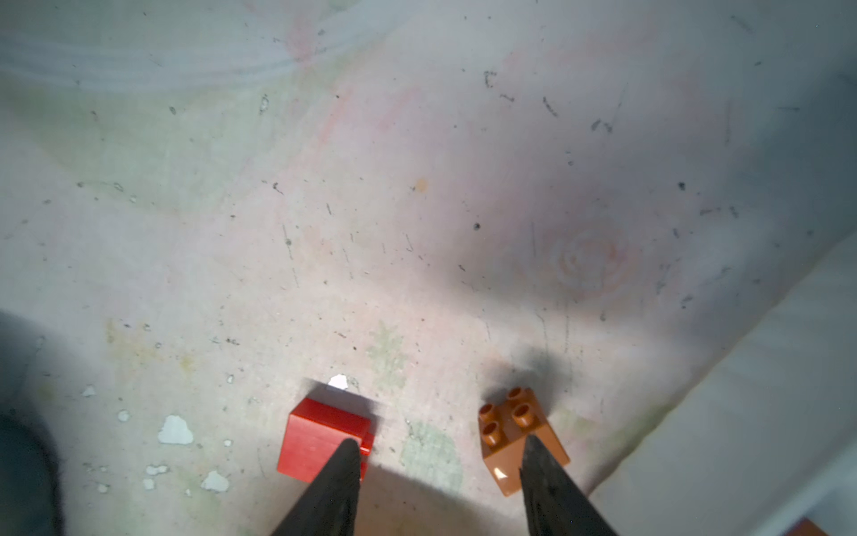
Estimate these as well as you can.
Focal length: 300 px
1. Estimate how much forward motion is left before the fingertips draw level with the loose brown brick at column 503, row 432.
Along where the gripper points, the separation between its tips and the loose brown brick at column 503, row 432 is 0.033 m.
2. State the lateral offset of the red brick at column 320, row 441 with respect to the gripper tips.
Lining my fingers up with the red brick at column 320, row 441 takes a sideways move of 0.055 m to the left.
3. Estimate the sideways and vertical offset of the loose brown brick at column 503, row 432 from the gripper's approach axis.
In gripper coordinates, pointing the fingers straight at the loose brown brick at column 503, row 432 calls for a shift of 0.033 m to the right and 0.034 m down.
